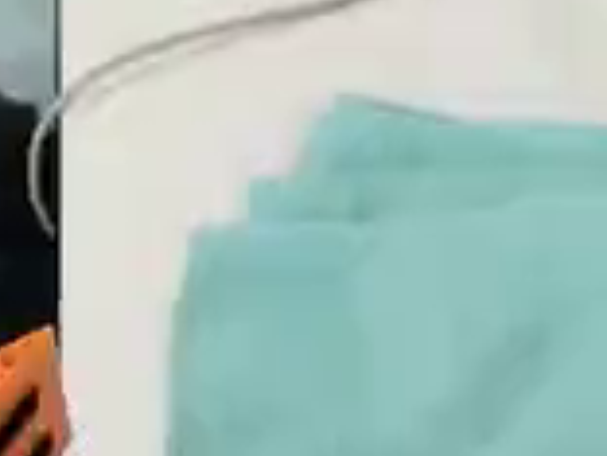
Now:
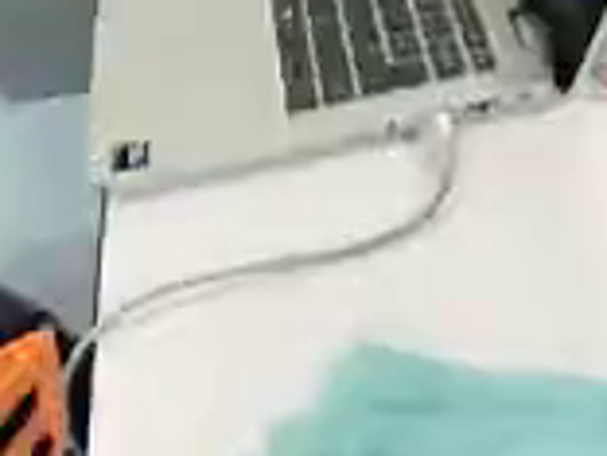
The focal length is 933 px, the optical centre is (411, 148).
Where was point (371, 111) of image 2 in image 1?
out of view
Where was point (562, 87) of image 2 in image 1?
out of view
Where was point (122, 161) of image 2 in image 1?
out of view
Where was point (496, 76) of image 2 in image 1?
out of view
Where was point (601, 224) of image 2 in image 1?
out of view
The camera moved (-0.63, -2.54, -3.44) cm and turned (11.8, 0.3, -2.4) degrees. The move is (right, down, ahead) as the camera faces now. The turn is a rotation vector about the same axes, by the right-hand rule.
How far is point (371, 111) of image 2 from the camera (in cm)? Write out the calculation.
Match in image 1: out of view, so can't triangulate
Depth by eye ~ 44.0 cm
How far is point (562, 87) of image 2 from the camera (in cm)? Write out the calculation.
Match in image 1: out of view, so can't triangulate
Depth by eye ~ 44.3 cm
